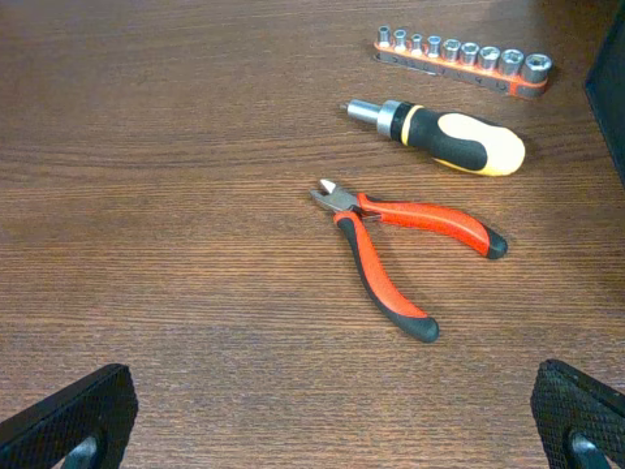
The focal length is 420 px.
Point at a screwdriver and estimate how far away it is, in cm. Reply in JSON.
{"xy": [473, 145], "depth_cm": 22.5}
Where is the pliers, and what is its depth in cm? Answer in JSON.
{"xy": [438, 219], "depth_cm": 22.1}
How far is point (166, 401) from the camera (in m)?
0.199
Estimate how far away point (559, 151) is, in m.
0.249
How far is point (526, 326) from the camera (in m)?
0.198
